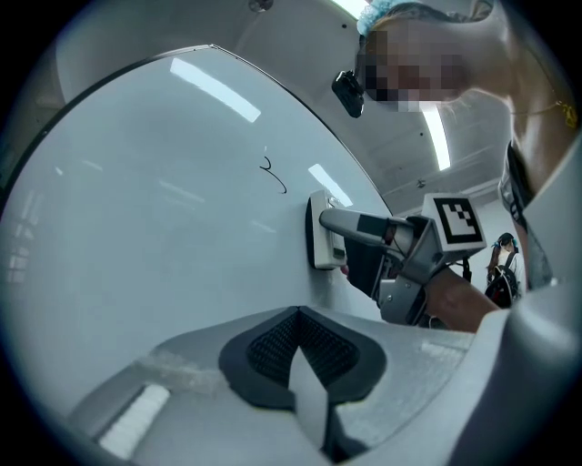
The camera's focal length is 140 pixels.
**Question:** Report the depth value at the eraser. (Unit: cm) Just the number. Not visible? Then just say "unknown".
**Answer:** 17.4

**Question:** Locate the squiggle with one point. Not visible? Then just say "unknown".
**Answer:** (272, 176)

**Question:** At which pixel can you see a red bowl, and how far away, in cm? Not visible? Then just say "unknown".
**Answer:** unknown

